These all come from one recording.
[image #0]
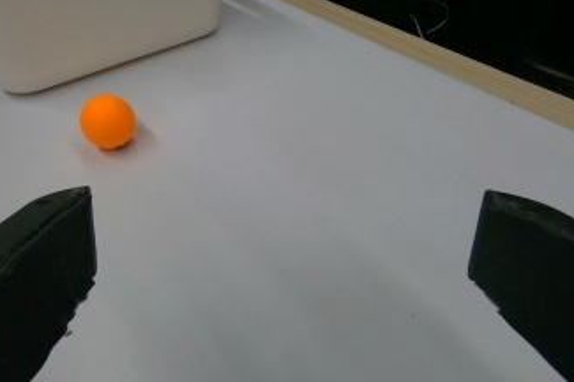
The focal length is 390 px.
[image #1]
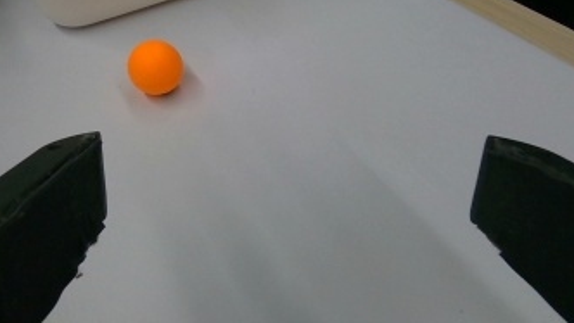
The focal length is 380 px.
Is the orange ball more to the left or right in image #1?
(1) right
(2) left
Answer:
2
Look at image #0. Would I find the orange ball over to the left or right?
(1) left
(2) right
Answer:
1
